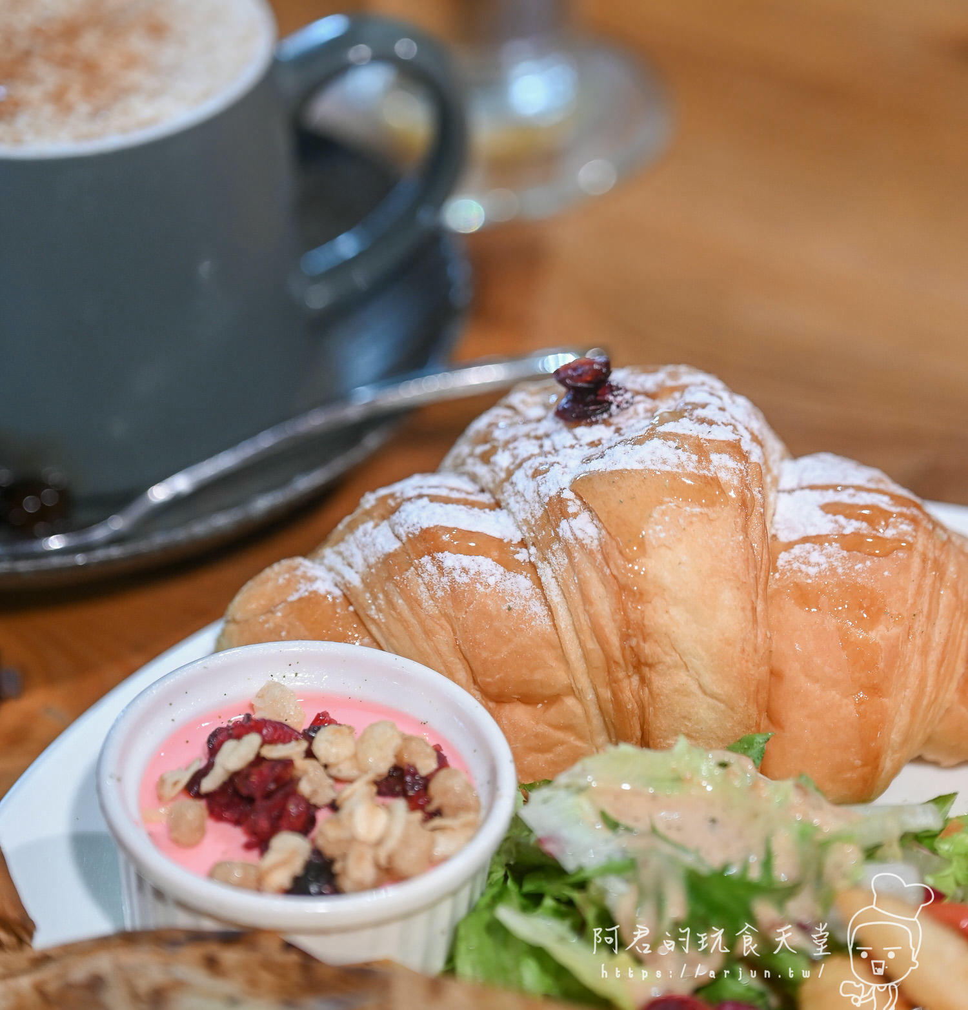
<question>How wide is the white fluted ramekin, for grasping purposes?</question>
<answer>Around 0.069 meters, I'd say.</answer>
